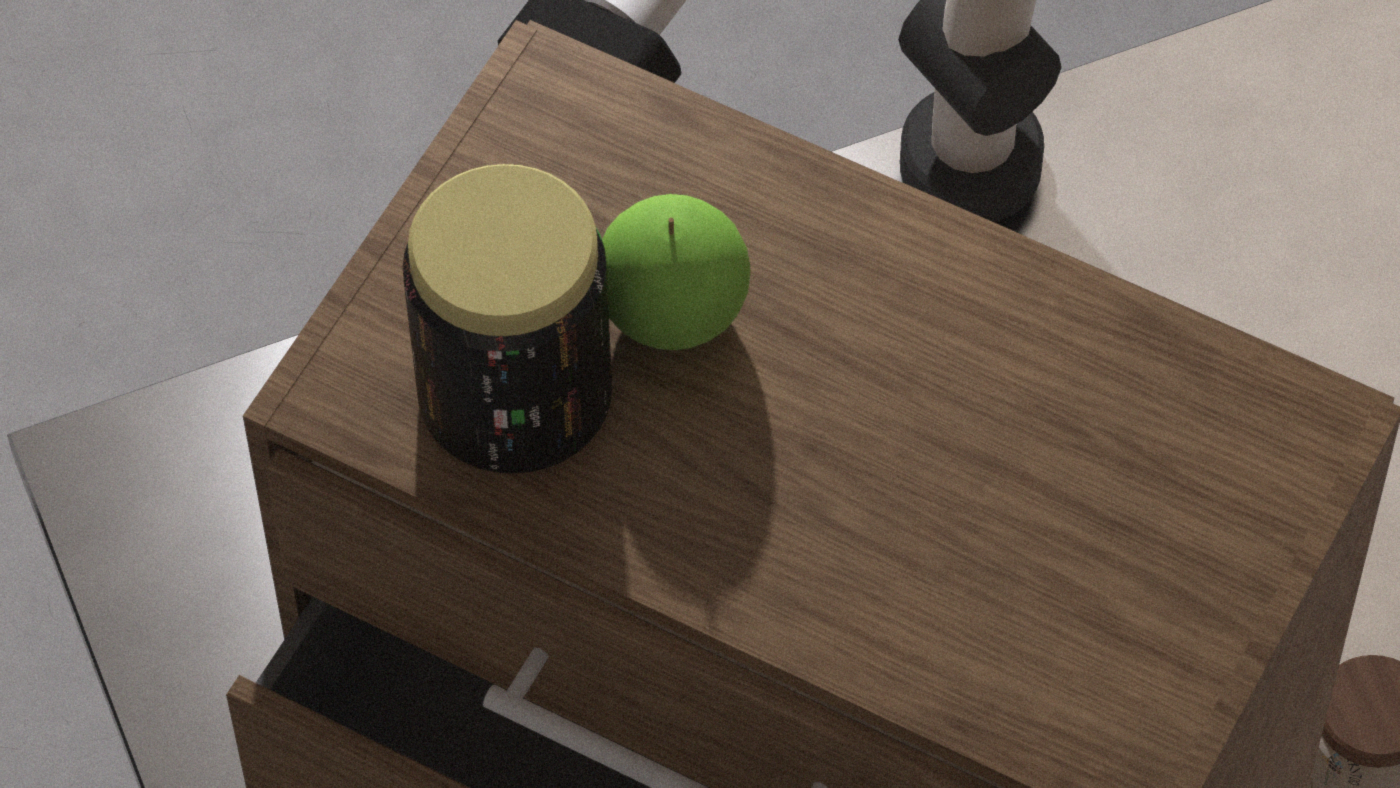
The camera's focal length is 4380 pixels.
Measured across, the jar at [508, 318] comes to 0.09 m.
